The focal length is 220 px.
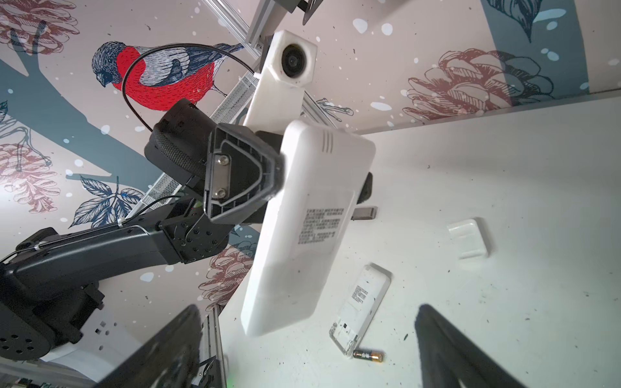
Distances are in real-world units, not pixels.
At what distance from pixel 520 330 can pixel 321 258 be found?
243 millimetres

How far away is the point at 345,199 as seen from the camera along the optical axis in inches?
4.76

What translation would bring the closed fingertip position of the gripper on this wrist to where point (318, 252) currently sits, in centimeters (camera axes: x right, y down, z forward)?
(0.6, -1.7, 3.3)

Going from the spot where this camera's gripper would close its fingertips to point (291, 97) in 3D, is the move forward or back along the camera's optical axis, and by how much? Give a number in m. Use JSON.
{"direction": "forward", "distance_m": 0.086}

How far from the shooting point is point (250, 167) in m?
0.151

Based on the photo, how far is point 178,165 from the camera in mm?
224

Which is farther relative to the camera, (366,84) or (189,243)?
(366,84)

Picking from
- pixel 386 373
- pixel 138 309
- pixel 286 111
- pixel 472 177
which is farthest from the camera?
pixel 138 309

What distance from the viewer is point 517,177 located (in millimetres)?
302

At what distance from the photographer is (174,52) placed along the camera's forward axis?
0.629 m

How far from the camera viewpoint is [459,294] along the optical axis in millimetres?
274

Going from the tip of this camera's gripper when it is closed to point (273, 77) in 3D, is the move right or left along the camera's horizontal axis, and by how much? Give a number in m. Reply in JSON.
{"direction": "left", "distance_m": 0.027}

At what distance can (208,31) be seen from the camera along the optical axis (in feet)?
2.159

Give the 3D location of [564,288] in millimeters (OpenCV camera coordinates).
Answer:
(251, 90, 215)

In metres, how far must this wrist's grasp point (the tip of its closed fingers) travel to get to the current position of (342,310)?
0.308

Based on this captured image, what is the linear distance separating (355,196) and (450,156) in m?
0.368

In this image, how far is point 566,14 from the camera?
0.277 meters

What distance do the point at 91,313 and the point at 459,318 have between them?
50.1 centimetres

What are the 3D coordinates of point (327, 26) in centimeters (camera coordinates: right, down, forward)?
(4.2, -36.4, 51.7)

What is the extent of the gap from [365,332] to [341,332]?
1.57 inches

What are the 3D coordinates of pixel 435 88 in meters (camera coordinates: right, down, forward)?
(0.269, -0.205, 0.465)

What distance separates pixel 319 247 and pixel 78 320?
38.2 centimetres

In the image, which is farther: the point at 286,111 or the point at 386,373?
the point at 386,373

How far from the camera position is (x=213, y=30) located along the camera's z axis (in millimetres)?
663

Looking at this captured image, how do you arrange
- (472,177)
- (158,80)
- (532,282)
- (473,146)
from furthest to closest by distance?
(158,80) > (473,146) > (472,177) > (532,282)

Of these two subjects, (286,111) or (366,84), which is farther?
(366,84)

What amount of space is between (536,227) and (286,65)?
1.068 feet
